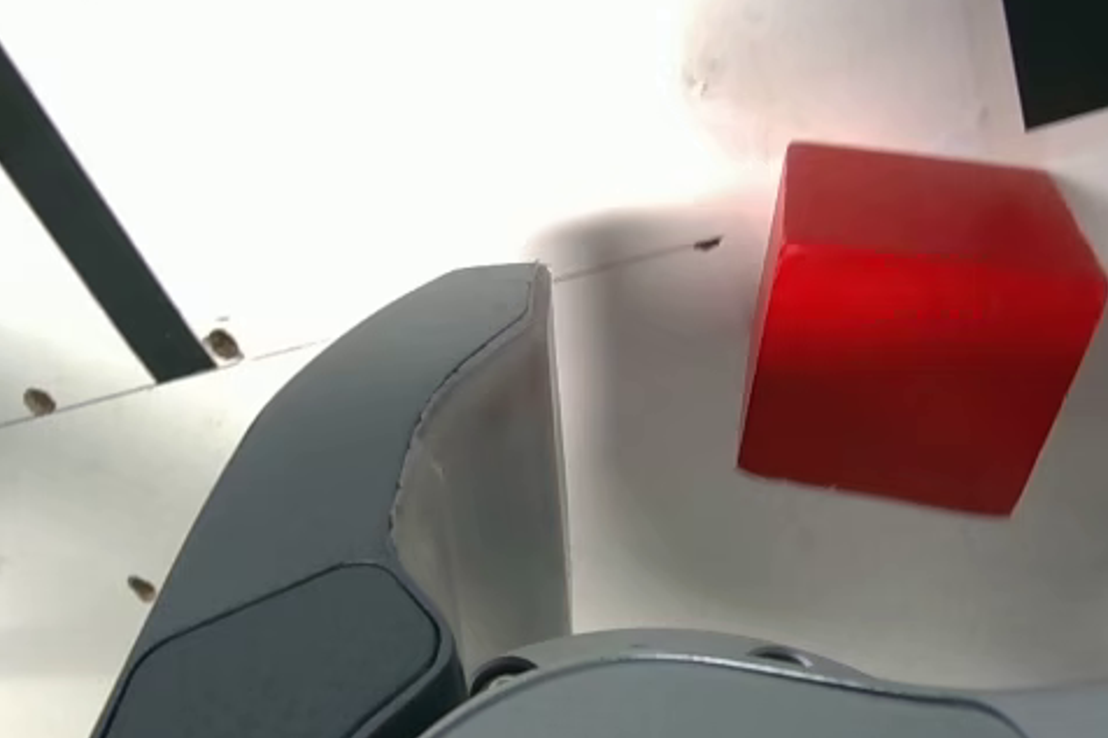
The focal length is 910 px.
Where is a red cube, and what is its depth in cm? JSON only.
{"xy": [920, 357], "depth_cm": 11.7}
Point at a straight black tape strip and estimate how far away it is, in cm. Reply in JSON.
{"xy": [10, 124], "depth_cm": 18.7}
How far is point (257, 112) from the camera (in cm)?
17.1
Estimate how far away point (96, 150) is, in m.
0.184
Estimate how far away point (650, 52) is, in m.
0.147
